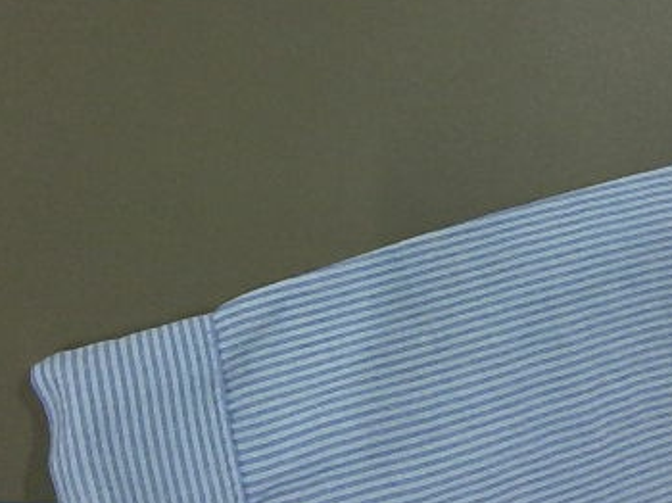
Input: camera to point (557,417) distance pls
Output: 0.235 m
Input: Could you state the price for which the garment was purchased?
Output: That cannot be determined from the photo.
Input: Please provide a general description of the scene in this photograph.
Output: The photograph shows part of a striped garment in light and darker blue, apparently a sleeve ending in a band at the lower left. It lies against a plain, dark olive-grey surface that fills the upper part of the view. No other objects are visible.
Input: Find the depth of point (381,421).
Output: 0.225 m
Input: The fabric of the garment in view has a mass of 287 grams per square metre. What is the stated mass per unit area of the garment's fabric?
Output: 287 grams per square metre.
